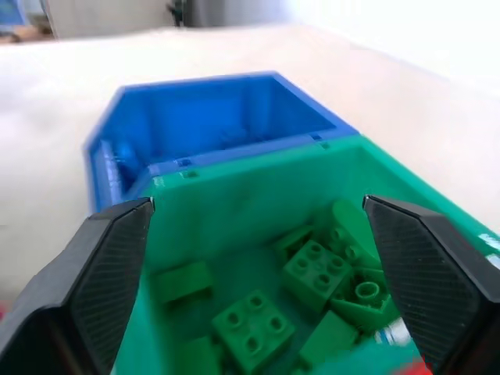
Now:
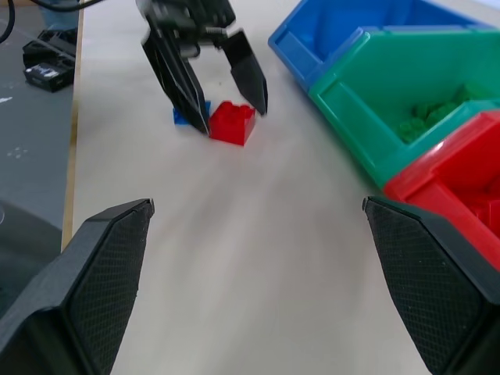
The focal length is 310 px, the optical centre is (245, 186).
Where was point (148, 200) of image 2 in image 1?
on the gripper
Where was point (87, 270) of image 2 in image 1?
on the gripper
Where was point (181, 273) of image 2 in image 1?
out of view
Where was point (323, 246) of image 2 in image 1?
out of view
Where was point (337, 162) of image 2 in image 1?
out of view
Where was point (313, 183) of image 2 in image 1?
out of view
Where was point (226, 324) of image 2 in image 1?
out of view
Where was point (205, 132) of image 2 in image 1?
out of view
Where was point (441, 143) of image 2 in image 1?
out of view
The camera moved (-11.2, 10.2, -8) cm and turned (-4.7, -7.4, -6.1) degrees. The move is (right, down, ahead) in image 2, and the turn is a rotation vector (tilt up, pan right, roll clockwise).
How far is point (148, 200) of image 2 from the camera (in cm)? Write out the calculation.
In image 1: it moves with the camera, so can't triangulate
Depth by eye: about 9.8 cm
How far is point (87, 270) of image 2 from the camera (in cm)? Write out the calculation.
In image 1: it moves with the camera, so can't triangulate
Depth by eye: about 6.1 cm
